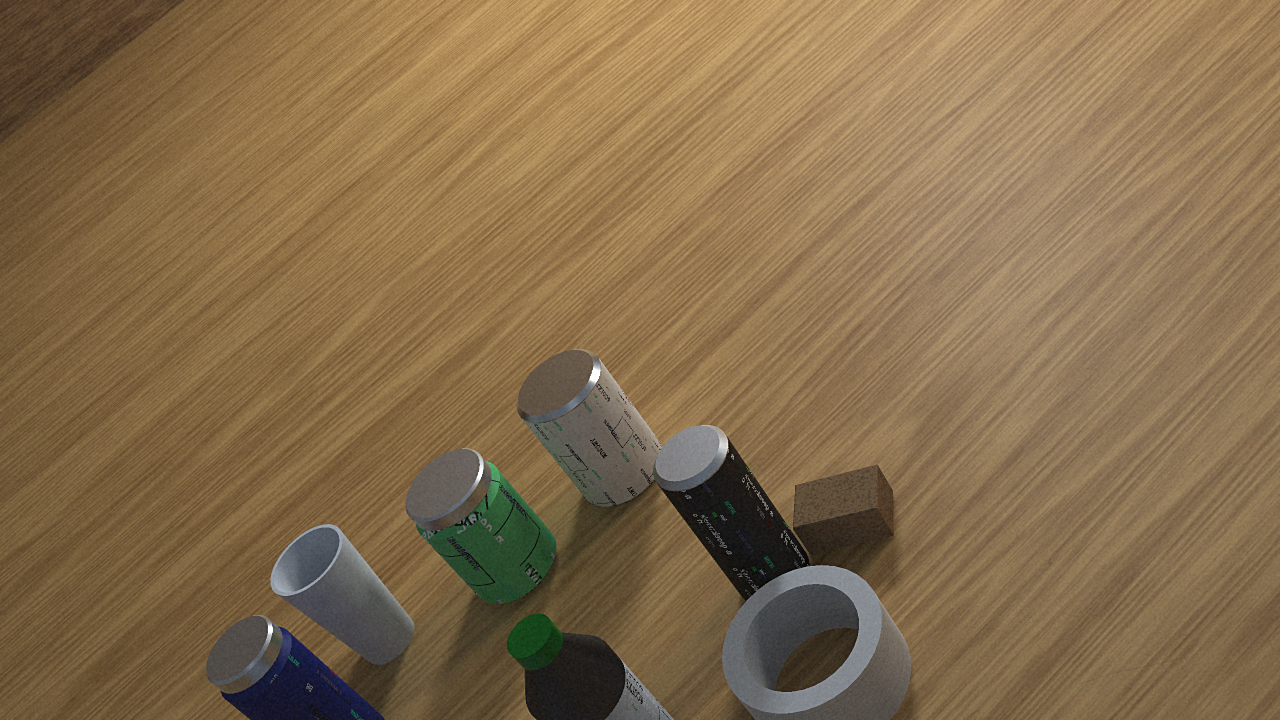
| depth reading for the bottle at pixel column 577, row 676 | 77.0 centimeters |
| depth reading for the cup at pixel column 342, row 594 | 99.8 centimeters |
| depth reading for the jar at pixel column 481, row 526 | 97.6 centimeters |
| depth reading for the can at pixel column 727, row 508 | 83.5 centimeters |
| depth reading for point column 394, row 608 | 104.4 centimeters |
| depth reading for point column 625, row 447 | 101.6 centimeters |
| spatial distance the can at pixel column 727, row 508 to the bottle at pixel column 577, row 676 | 14.3 centimeters |
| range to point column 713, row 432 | 83.9 centimeters |
